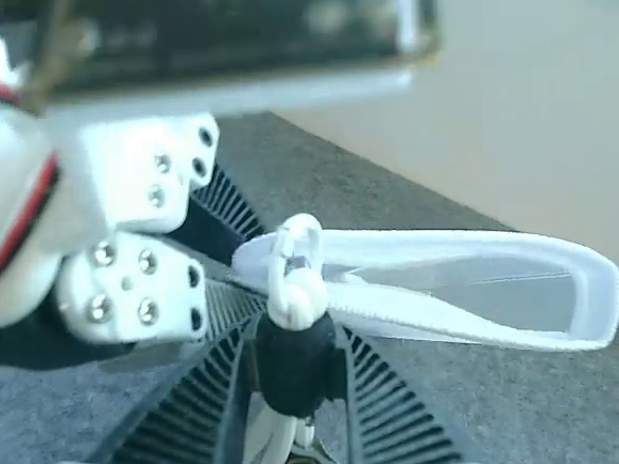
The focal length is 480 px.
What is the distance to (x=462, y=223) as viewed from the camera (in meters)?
0.47

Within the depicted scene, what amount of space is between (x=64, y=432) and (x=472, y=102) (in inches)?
16.05

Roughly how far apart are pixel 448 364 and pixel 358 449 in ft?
0.88

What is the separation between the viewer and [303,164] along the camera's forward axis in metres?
0.51

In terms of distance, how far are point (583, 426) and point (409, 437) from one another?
0.962 feet

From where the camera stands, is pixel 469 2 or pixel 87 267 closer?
pixel 87 267

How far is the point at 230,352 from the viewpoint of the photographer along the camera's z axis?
0.372ft

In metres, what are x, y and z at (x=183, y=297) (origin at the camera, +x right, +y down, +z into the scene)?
(-0.035, 0.018, 0.135)

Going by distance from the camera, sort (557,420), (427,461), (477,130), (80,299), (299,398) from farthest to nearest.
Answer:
1. (477,130)
2. (557,420)
3. (299,398)
4. (80,299)
5. (427,461)

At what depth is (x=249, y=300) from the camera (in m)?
0.17

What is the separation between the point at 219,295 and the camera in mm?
158

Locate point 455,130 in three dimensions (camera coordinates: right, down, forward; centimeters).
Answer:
(14.3, -9.9, 46.9)

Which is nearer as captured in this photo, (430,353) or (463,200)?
(430,353)

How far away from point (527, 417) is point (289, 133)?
1.243ft

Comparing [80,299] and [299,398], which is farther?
[299,398]

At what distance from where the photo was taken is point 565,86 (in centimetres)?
40.0

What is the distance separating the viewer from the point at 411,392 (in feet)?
0.32

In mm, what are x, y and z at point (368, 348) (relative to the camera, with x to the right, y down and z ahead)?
(14, 28, 114)

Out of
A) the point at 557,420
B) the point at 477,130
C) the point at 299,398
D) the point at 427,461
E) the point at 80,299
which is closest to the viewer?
the point at 427,461

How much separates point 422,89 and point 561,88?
12.2 cm

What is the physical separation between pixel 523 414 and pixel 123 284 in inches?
11.35

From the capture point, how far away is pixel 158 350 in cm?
13.3

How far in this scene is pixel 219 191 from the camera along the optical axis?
172 mm
